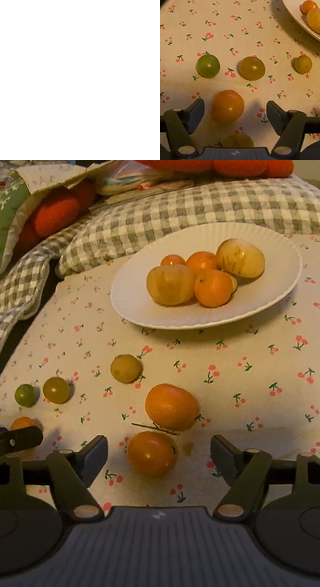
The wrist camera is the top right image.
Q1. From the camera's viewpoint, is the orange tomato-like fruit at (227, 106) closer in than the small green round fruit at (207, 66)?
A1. yes

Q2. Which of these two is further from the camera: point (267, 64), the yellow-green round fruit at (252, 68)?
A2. Looks like point (267, 64).

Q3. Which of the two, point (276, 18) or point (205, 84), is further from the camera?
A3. The more distant is point (276, 18).

